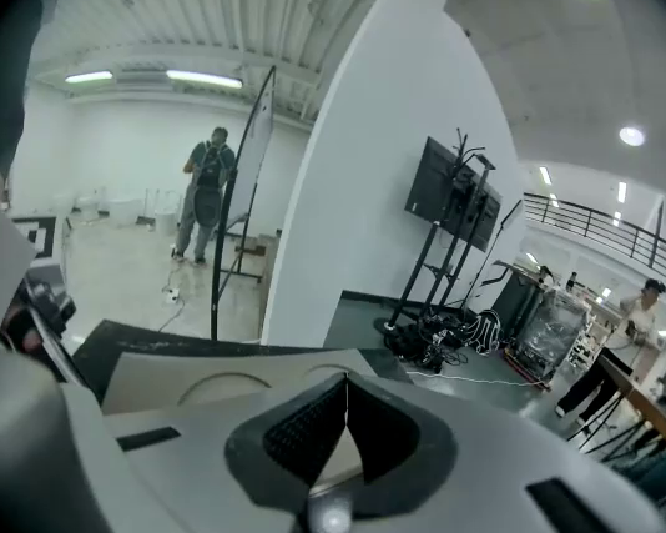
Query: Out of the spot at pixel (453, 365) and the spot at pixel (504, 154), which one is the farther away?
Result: The spot at pixel (504, 154).
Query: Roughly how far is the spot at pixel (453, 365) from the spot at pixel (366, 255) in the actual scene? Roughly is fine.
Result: Around 4 ft.
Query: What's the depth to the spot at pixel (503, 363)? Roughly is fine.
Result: Around 5 ft.
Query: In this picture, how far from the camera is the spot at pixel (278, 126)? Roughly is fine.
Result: Around 10 ft.
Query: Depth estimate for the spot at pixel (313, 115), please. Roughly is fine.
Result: Around 9 ft.
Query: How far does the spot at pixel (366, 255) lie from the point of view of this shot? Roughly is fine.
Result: Around 6 ft.
